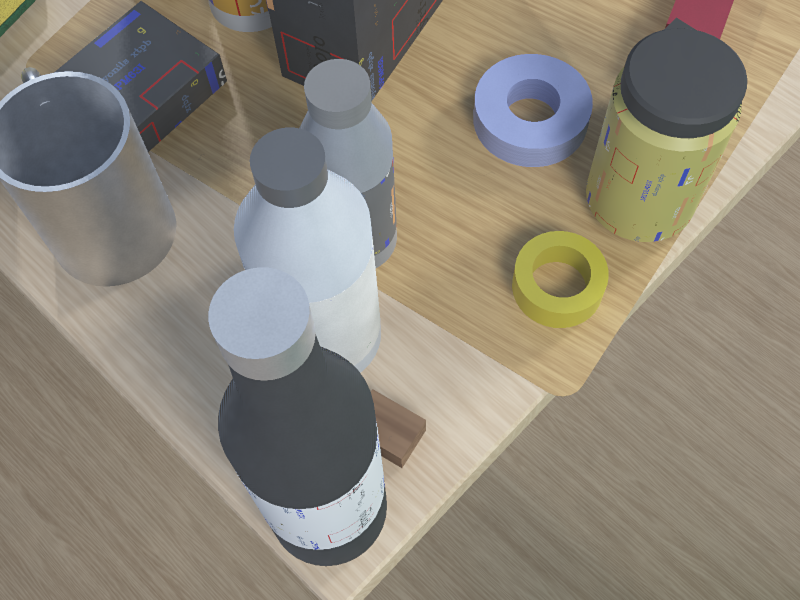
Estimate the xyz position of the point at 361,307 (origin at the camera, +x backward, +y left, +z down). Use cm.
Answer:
(-46.3, 1.8, 0.4)

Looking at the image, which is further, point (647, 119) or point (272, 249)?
point (647, 119)

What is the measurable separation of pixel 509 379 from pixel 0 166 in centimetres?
28.3

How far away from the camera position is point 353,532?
1.432 ft

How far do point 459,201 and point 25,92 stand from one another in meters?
0.244

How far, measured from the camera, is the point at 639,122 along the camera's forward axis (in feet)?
1.553

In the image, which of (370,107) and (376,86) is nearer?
(370,107)

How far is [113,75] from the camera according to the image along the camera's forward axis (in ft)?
1.918

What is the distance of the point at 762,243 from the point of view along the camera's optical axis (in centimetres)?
160.5

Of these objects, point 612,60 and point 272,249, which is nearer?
point 272,249

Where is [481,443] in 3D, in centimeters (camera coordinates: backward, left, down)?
(-50.7, -4.3, 7.5)

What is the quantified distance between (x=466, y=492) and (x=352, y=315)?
40.07 inches

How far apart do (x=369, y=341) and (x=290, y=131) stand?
148mm

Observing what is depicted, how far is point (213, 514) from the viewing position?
1.427 meters

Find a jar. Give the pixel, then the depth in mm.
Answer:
(664, 133), 465 mm

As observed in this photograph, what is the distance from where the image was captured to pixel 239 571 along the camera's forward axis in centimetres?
139.0

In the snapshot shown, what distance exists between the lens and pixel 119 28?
60.1 cm

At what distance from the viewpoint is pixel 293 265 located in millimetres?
411
